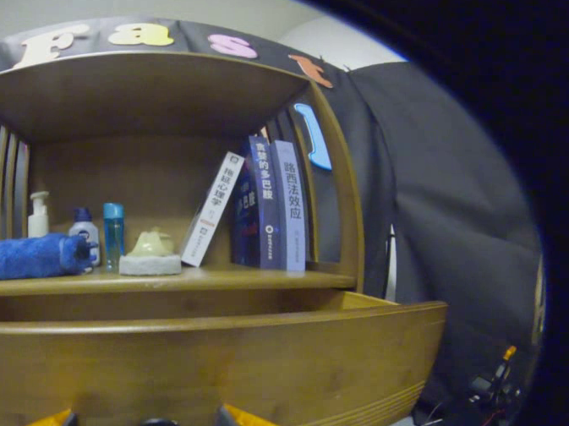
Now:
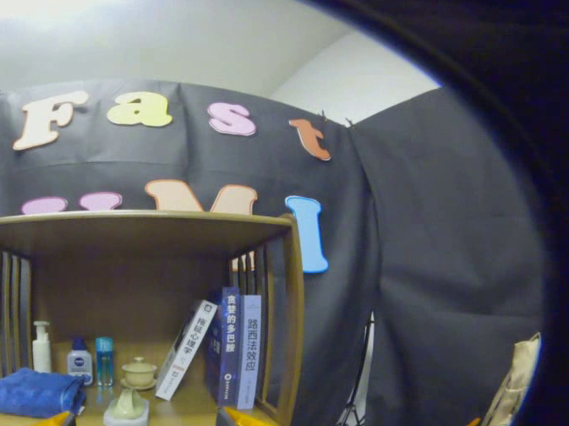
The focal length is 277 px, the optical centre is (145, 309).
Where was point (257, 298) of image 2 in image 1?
[289, 145]
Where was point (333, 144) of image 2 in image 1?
[334, 79]
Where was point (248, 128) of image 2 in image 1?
[250, 53]
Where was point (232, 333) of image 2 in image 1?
[268, 179]
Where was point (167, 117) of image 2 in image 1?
[169, 40]
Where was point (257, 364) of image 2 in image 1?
[302, 213]
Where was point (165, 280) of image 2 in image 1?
[178, 157]
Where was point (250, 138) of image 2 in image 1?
[252, 57]
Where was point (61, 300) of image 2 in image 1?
[62, 183]
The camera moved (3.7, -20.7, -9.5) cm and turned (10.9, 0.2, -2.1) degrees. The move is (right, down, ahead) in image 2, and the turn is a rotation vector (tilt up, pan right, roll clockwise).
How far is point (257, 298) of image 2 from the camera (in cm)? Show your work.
In image 1: (289, 145)
Lens distortion: too large to triangulate
Depth ≈ 48.0 cm
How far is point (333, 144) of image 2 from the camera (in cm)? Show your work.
In image 1: (334, 79)
Lens distortion: too large to triangulate
Depth ≈ 79.9 cm
